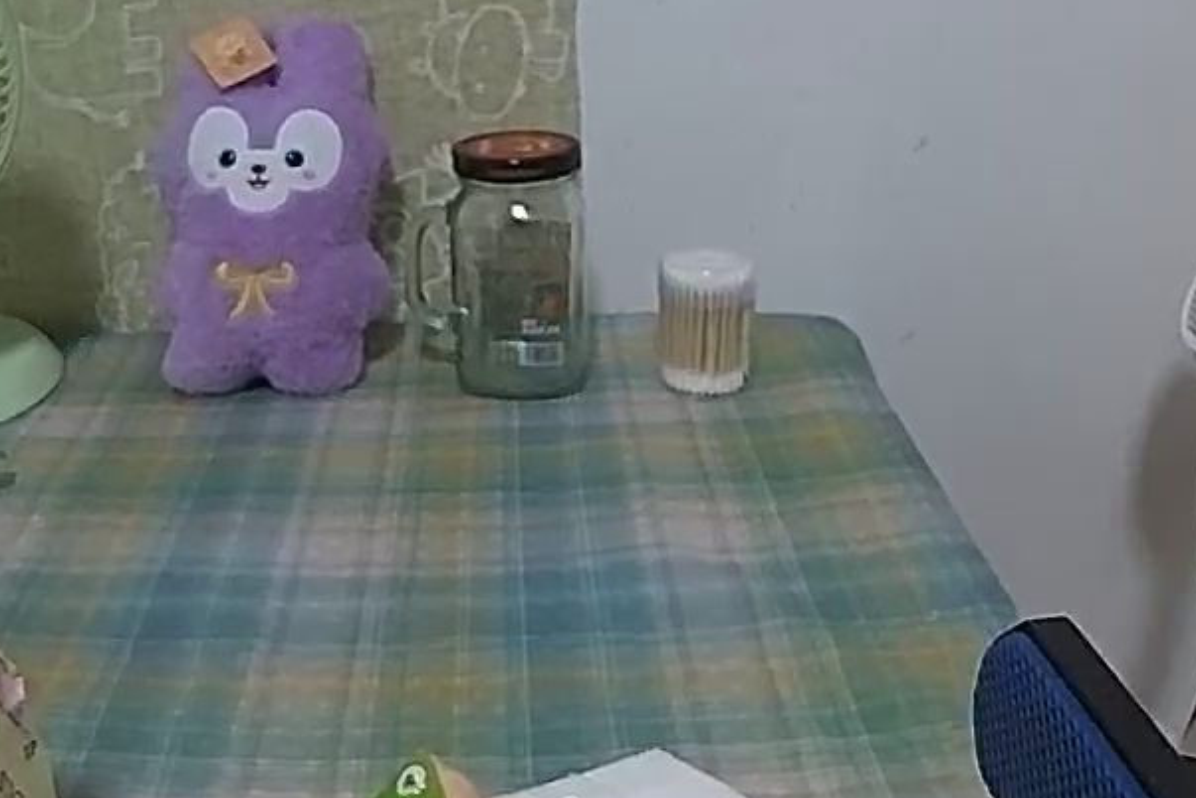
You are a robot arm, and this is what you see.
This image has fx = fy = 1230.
Suppose the frame gets spun around a half turn. Would the plush toy then be to the right or left of the jar?
right
Is more or less of the plush toy found on the photo's left half than on its right half?
more
